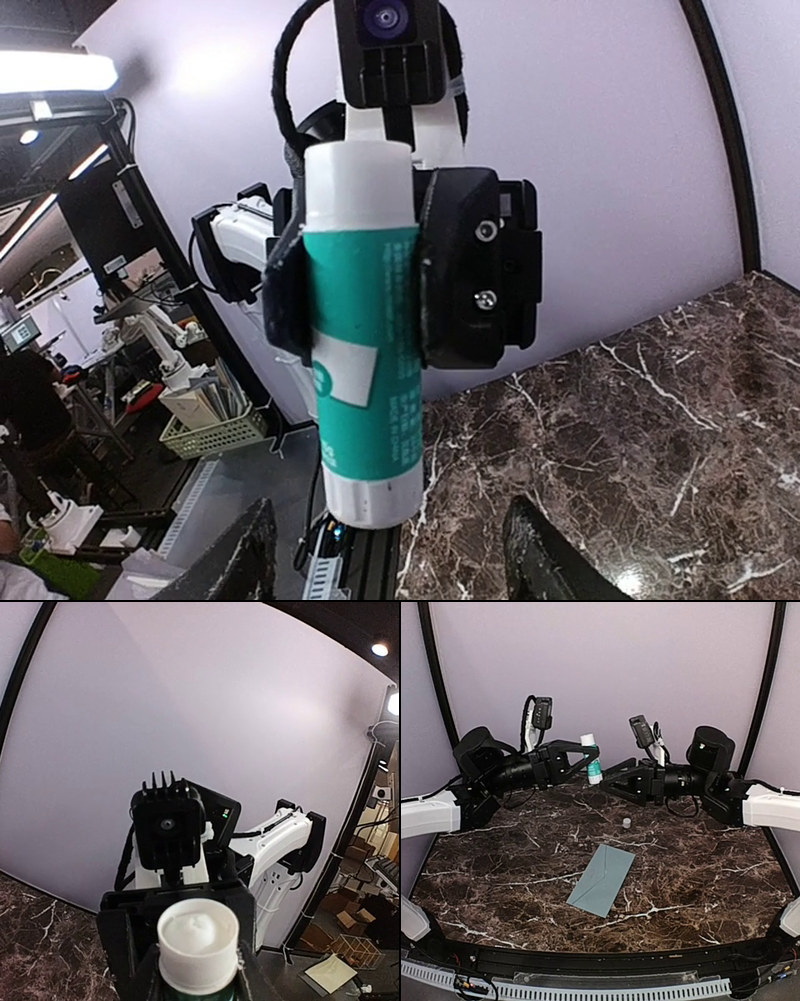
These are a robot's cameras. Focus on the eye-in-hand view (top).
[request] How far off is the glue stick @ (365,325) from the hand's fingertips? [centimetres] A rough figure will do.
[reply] roughly 5 cm
